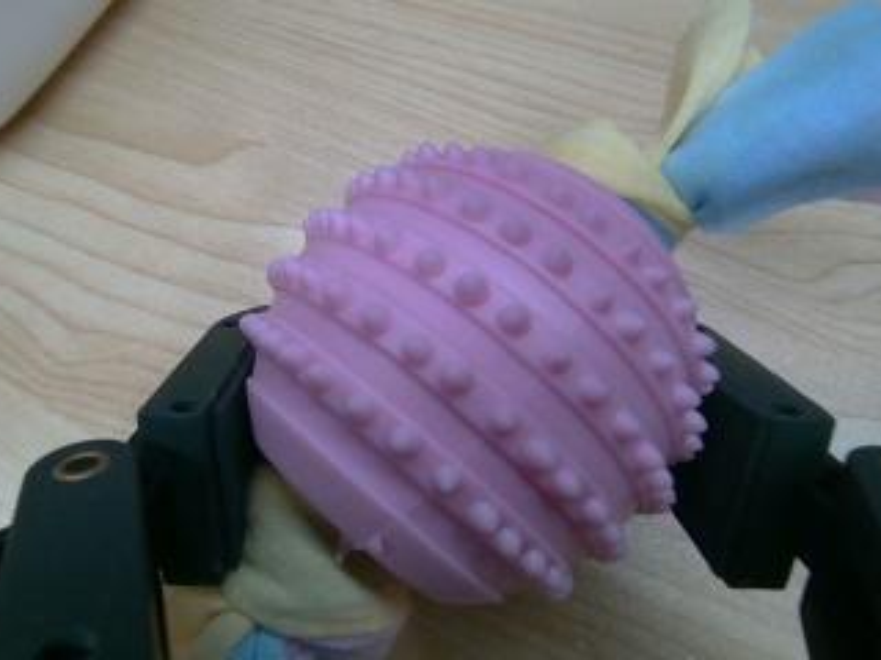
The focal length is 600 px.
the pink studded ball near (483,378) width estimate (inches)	2
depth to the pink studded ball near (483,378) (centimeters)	6
